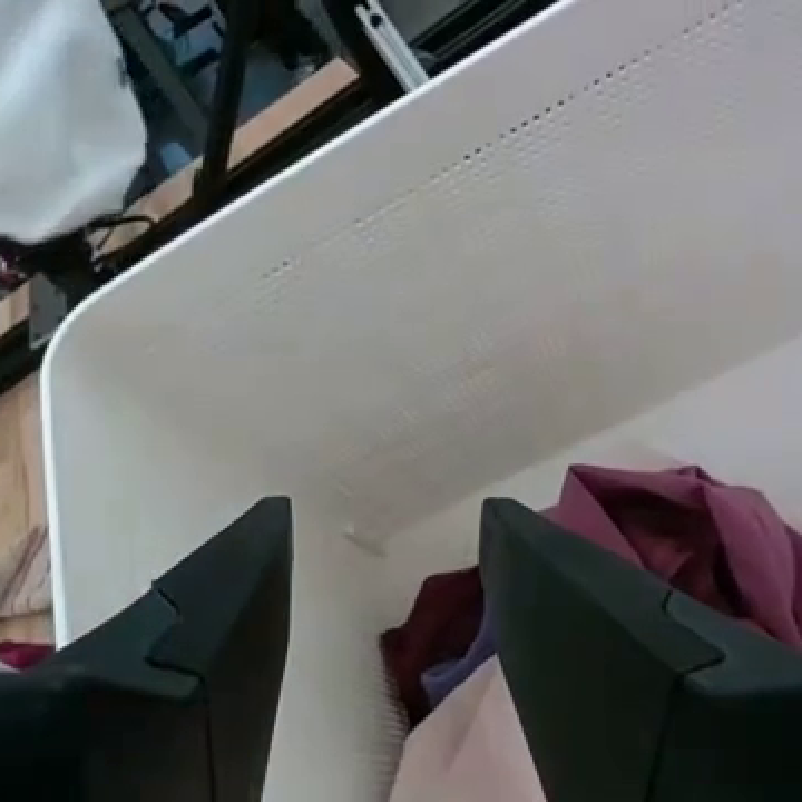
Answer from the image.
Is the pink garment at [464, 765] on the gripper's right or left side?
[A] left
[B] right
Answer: [B]
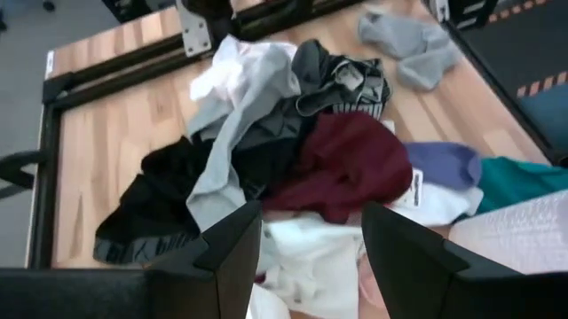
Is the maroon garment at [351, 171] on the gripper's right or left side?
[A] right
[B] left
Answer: [A]
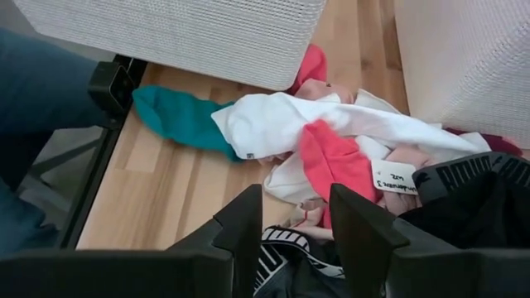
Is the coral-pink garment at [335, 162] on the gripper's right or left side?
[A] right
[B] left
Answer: [A]
